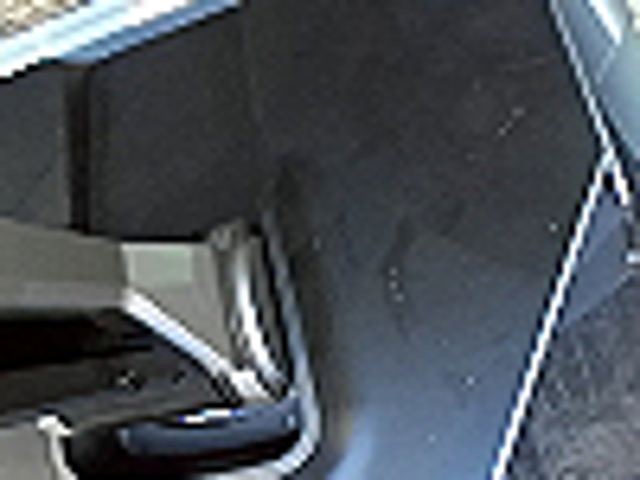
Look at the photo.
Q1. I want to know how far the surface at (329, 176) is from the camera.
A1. ~43.1 cm

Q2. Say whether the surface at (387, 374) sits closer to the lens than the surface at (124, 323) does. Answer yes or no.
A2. no

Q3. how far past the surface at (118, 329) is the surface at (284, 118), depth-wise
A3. ~17.4 cm

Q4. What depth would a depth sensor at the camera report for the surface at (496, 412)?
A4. ~36.5 cm

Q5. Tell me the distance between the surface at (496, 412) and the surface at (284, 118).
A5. ~26.5 cm

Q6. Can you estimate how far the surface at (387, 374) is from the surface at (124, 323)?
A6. ~18.9 cm

